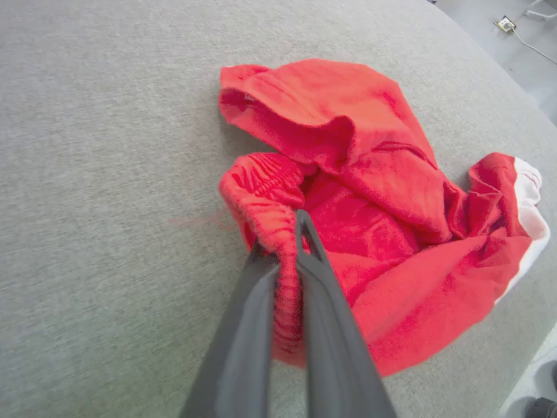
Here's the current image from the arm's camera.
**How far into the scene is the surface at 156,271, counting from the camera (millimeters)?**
Looks like 137 millimeters.

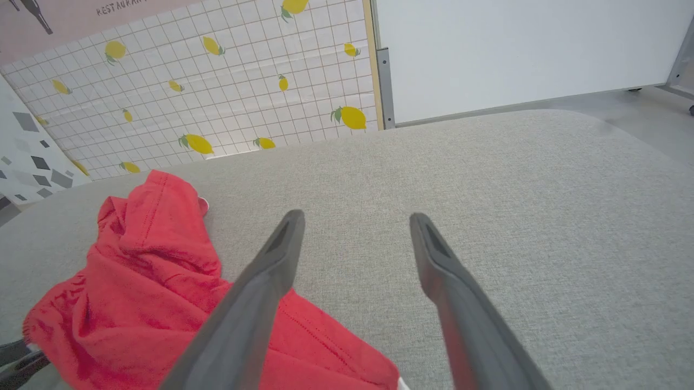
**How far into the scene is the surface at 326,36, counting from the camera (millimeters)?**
Looks like 770 millimeters.

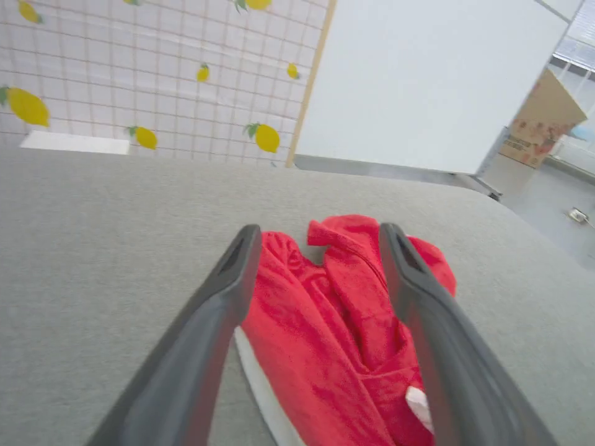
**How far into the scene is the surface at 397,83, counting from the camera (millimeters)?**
Looks like 1073 millimeters.

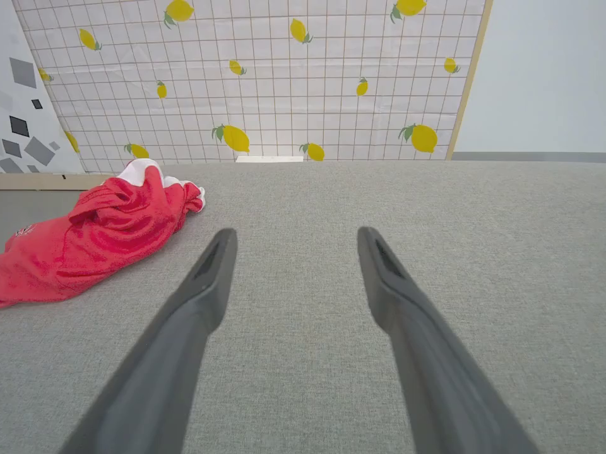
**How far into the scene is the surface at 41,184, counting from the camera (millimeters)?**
Looks like 1076 millimeters.

